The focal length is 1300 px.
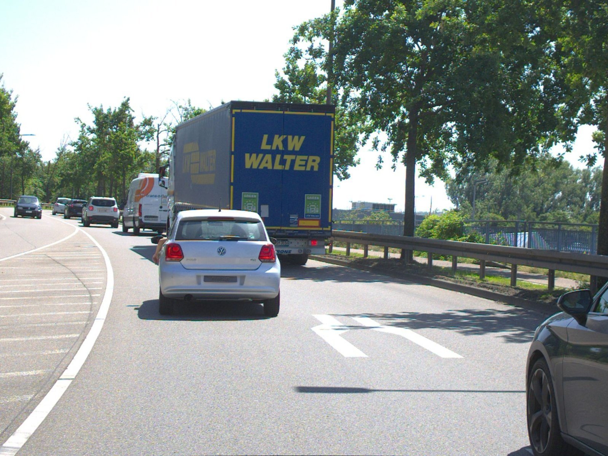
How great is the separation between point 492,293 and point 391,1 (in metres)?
11.9

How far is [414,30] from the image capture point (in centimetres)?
3027

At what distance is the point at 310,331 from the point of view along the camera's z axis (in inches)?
629

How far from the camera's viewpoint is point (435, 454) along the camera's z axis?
8194 mm

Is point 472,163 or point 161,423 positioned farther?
point 472,163

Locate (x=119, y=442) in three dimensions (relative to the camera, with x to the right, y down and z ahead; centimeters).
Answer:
(-117, 136, 826)

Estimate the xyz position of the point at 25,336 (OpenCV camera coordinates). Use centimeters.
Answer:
(-315, 122, 1471)

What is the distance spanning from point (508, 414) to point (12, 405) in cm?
373

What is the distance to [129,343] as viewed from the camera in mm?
14216

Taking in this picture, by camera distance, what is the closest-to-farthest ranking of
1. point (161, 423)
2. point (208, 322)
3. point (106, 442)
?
1. point (106, 442)
2. point (161, 423)
3. point (208, 322)

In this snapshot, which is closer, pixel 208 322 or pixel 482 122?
pixel 208 322

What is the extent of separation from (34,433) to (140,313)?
9.35 metres

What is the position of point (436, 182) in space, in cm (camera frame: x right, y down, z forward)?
(364, -124, 3589)

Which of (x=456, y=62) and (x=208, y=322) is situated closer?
(x=208, y=322)

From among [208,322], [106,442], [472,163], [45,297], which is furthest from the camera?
[472,163]

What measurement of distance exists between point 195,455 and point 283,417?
157 cm

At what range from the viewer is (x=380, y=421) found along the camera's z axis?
923 cm

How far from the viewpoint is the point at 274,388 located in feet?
36.1

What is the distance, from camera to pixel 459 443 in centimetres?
849

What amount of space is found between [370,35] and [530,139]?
190 inches

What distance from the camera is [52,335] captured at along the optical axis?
14751 mm

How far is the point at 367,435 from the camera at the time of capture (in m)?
8.77

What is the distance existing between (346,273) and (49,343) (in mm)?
16649
